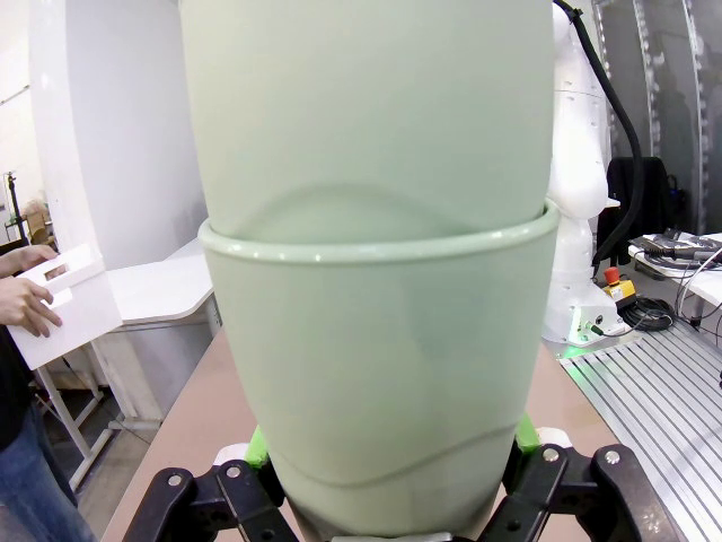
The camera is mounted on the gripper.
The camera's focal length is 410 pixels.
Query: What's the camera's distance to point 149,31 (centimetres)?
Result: 205.6 cm.
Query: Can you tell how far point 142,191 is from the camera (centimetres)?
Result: 206.1 cm.
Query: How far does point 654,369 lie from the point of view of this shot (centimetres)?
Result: 68.8 cm.
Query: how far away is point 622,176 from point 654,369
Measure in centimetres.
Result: 183.0 cm.
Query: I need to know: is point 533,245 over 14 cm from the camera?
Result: No.
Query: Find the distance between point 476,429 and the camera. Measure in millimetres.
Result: 82 mm.
